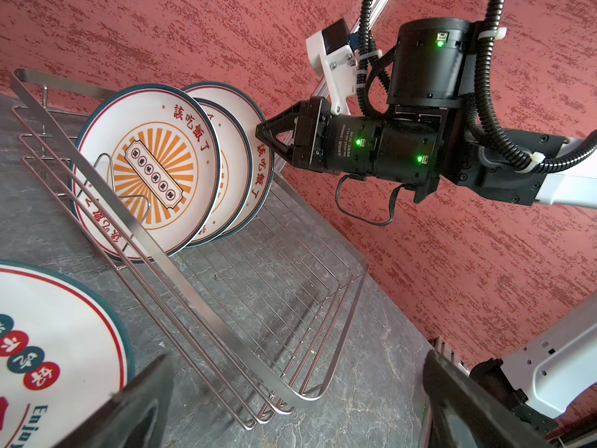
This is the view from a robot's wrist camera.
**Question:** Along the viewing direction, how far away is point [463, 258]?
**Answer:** About 65.9 cm.

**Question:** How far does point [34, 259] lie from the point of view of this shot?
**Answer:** About 24.0 cm.

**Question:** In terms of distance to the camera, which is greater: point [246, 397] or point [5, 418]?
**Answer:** Point [246, 397].

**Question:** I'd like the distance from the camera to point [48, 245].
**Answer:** About 25.7 cm.

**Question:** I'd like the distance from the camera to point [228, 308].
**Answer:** About 33.7 cm.

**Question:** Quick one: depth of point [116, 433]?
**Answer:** About 6.7 cm.

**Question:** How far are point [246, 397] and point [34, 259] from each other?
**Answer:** About 24.4 cm.

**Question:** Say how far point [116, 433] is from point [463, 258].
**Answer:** About 76.2 cm.

